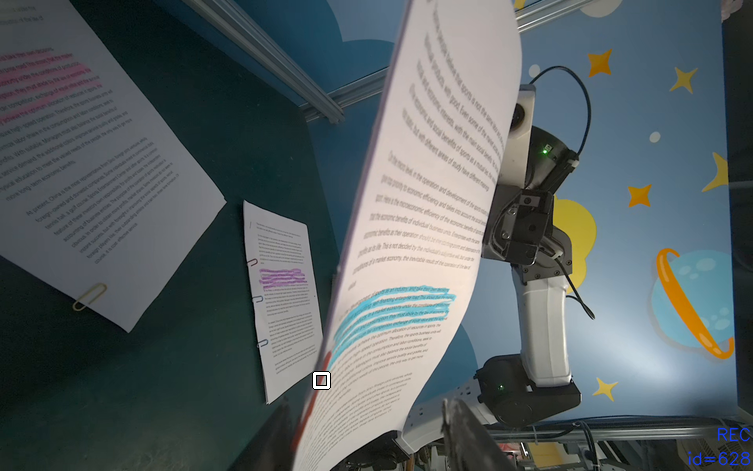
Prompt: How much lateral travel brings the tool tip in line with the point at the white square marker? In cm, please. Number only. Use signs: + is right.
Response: -1.5

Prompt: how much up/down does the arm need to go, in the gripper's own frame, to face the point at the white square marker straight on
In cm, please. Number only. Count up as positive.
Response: +2.2

